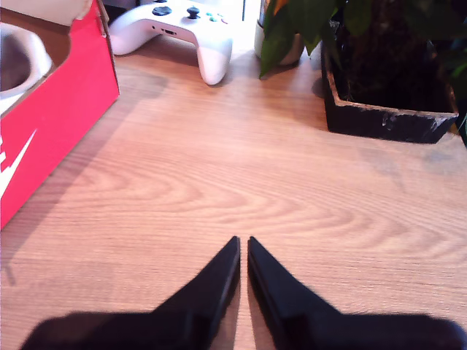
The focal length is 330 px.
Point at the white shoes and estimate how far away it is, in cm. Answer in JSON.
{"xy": [18, 65], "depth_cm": 27.4}
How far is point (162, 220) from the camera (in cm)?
27.3
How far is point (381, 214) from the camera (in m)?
0.29
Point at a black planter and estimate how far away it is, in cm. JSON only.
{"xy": [387, 117], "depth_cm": 32.4}
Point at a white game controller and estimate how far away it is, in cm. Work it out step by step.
Position in the image: (183, 33)
Endpoints: (122, 15), (232, 49)
Apparent span = sqrt((232 - 122)^2 + (49 - 15)^2) = 115 px
Actual span ≈ 14.1 cm
Distance = focal length * actual span / apparent span = 330 * 14.1 / 115 = 40.5 cm
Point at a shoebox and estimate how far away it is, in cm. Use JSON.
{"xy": [51, 124], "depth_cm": 27.3}
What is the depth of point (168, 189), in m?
0.29
